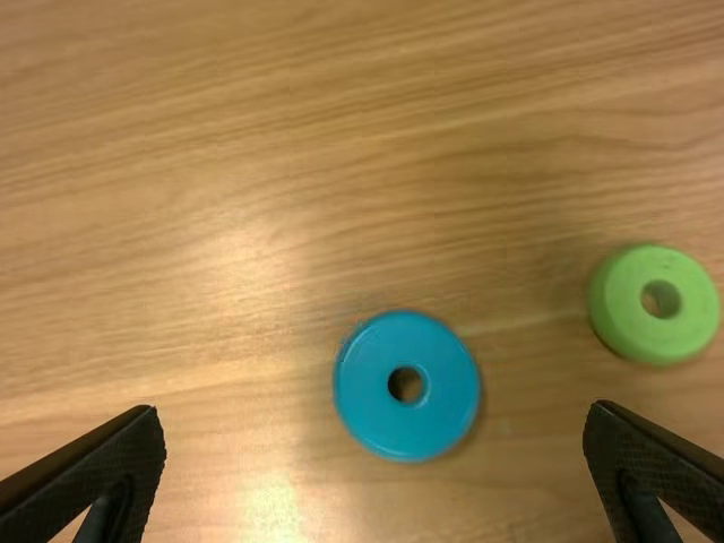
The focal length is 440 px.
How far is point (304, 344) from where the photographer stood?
0.678ft

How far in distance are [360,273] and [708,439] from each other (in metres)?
0.169

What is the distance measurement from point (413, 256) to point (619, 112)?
133mm

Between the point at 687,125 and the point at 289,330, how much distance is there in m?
0.227

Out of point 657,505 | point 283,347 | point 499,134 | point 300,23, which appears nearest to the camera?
point 657,505

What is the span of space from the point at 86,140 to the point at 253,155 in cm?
9.3

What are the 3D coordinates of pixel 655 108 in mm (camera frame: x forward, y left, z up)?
(228, -151, 84)

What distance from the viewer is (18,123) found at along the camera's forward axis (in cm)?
24.0

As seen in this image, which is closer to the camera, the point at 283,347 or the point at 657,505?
the point at 657,505

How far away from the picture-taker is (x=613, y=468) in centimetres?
7.2

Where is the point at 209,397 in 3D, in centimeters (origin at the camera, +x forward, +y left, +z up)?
(20.3, 7.2, -5.9)

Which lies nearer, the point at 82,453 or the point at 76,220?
the point at 82,453

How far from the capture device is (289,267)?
215 millimetres

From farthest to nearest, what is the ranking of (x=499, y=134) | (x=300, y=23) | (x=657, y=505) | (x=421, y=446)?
1. (x=300, y=23)
2. (x=499, y=134)
3. (x=421, y=446)
4. (x=657, y=505)

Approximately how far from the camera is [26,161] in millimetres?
234

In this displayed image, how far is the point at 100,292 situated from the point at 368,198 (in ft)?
0.460

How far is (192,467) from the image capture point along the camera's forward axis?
0.196m

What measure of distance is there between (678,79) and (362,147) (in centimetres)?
17.1

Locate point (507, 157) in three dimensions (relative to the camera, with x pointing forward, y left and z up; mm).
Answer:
(224, -72, 57)

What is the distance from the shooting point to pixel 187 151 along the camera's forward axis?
0.232 m

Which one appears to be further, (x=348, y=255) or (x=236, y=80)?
(x=236, y=80)

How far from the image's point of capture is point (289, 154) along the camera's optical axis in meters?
0.229

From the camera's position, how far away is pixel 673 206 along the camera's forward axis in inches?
8.48
